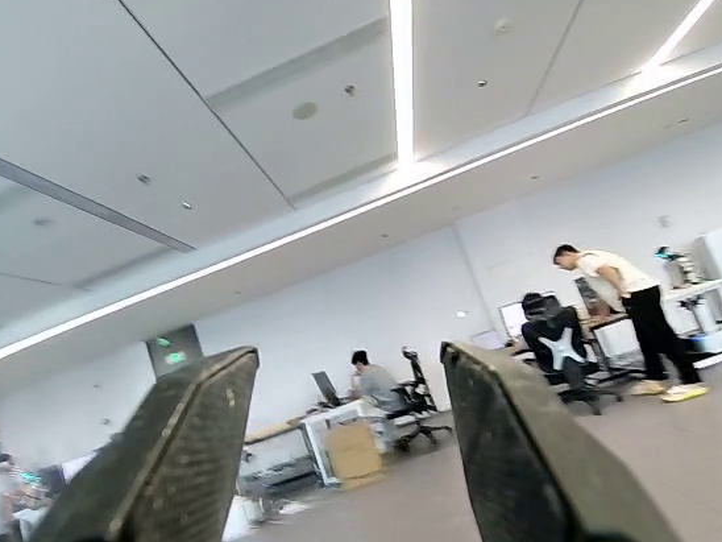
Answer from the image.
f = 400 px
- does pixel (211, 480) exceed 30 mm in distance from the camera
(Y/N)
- Y.
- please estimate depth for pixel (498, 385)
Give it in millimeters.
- 69 mm from the camera.
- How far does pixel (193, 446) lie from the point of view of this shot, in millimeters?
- It's roughly 65 mm from the lens.
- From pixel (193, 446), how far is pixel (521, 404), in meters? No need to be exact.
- That's roughly 0.06 m.
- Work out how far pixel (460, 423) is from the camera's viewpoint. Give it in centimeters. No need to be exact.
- Depth: 8 cm.
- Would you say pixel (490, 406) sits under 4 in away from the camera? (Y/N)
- Y.
